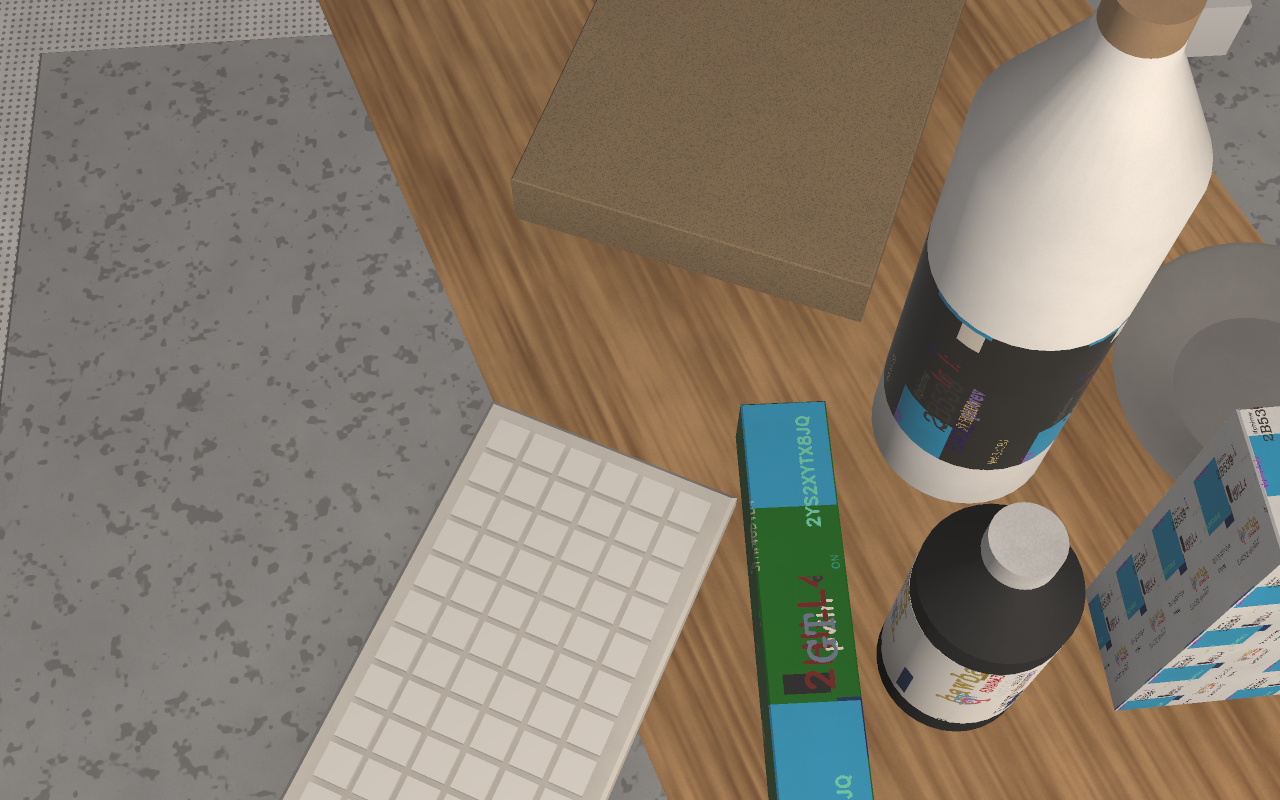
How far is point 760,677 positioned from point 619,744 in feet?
0.230

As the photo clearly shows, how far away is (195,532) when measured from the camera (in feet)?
2.326

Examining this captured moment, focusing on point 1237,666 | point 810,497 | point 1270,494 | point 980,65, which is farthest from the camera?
point 980,65

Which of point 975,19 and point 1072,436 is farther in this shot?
point 975,19

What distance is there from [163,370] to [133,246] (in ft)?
0.258

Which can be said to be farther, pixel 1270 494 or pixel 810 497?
pixel 810 497

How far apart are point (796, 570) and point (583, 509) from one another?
10.7cm

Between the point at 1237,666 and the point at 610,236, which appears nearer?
the point at 1237,666

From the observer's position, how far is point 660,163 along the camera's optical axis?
76.3cm

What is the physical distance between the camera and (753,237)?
74.3 centimetres

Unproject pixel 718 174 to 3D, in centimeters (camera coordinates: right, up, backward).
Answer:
(4.0, 11.6, -76.0)

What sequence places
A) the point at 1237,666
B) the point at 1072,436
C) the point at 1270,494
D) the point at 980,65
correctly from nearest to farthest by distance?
the point at 1270,494 < the point at 1237,666 < the point at 1072,436 < the point at 980,65

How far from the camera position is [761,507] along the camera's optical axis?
676mm

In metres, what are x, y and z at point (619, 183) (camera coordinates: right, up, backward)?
(-0.011, 0.111, -0.757)

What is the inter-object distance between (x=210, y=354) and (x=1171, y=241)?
1.534 feet

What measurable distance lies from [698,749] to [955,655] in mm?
139

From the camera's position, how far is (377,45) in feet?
2.764

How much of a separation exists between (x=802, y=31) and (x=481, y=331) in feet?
0.790

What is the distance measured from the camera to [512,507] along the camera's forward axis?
697 millimetres

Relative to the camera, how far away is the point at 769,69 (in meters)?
0.791

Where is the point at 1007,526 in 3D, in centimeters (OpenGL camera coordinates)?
(13.7, -4.7, -54.9)

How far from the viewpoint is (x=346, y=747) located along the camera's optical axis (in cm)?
64.9

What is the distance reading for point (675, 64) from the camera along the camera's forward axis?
792 mm
